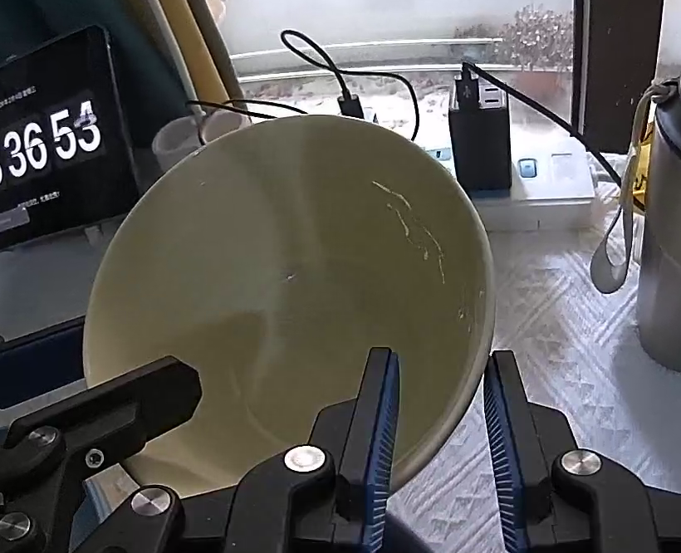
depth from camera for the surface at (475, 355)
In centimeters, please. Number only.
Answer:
10.7
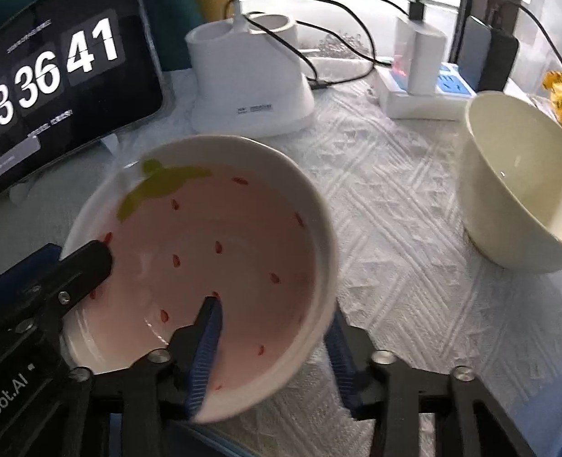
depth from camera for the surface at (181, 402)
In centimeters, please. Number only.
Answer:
6.1
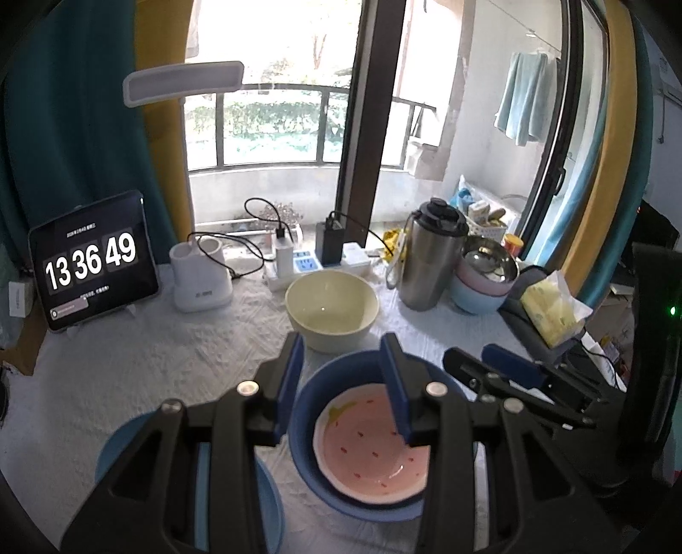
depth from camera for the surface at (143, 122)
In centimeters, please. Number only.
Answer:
24.0
